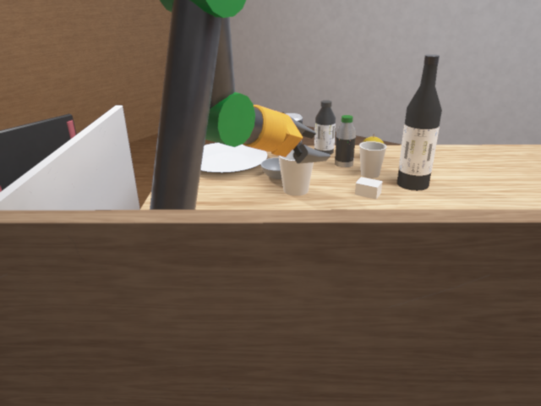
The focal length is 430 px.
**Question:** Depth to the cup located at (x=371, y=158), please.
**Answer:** 105.9 cm.

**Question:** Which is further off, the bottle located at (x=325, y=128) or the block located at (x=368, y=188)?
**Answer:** The bottle.

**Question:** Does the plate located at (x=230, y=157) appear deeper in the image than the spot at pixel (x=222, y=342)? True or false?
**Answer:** True.

